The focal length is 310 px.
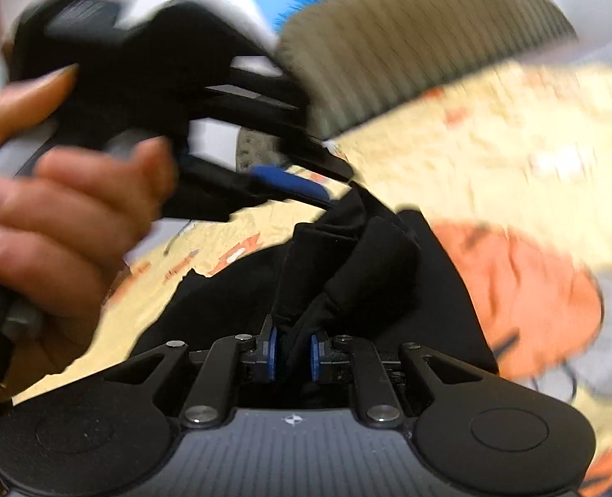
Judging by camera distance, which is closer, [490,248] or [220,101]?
[220,101]

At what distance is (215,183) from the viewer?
14.9 cm

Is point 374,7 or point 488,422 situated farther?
point 374,7

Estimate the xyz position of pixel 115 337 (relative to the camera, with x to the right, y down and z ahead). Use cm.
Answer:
(-28.0, 13.1, 38.3)

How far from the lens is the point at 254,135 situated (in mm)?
1163

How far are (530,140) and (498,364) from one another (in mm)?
247

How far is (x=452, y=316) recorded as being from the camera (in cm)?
12.8

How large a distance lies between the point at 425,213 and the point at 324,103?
40.68 inches

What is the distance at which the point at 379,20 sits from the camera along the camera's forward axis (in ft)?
3.250

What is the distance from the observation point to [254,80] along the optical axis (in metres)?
0.113

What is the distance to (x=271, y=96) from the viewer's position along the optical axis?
120 millimetres

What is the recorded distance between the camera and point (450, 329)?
0.123m

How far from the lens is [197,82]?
0.110 m

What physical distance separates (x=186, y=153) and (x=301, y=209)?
29.7 cm

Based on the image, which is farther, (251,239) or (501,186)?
(251,239)

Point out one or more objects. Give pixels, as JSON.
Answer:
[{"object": "pants", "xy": [359, 262]}]

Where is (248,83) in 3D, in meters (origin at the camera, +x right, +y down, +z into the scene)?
(-0.023, -0.068, 0.114)

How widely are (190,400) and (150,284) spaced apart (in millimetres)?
550
